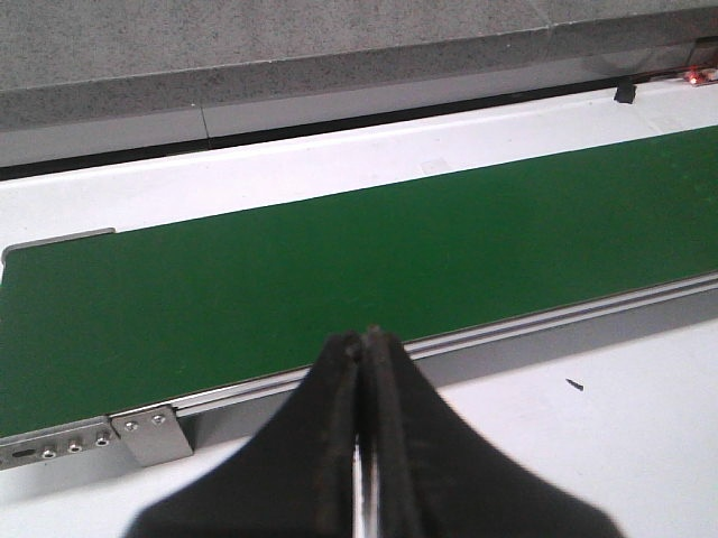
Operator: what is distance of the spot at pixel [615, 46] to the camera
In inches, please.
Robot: About 24.4 inches.
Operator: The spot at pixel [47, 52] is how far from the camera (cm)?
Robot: About 53.4 centimetres.
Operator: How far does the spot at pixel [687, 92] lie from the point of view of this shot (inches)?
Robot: About 26.3 inches.
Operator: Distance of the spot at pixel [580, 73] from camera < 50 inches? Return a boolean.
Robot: True
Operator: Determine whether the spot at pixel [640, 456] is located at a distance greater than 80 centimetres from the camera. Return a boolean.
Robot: False
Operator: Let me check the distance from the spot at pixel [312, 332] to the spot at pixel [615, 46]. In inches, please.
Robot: About 19.5 inches.
